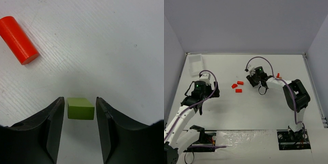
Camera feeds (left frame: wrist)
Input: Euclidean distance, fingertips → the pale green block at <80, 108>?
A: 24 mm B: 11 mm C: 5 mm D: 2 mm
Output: A
